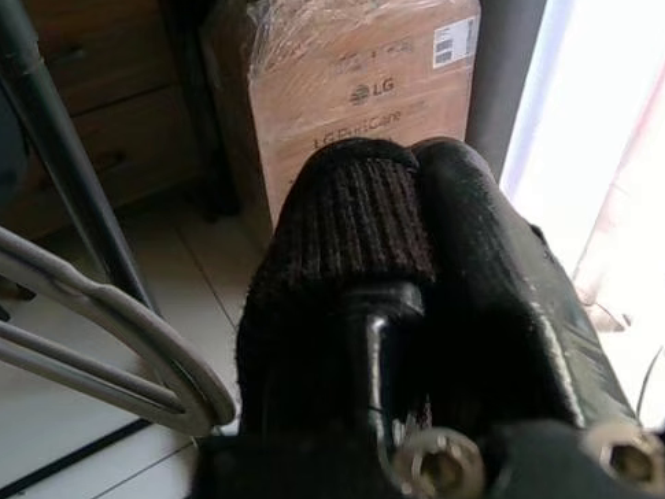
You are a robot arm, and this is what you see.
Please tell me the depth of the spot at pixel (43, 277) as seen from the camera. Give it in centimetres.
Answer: 18.8cm
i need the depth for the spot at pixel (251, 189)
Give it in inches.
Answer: 37.4in
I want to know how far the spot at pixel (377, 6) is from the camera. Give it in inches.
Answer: 29.4in
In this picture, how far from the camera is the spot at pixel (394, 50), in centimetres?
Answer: 80.0cm
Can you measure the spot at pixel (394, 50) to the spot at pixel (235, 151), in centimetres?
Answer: 32.4cm
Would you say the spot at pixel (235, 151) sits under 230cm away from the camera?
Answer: yep
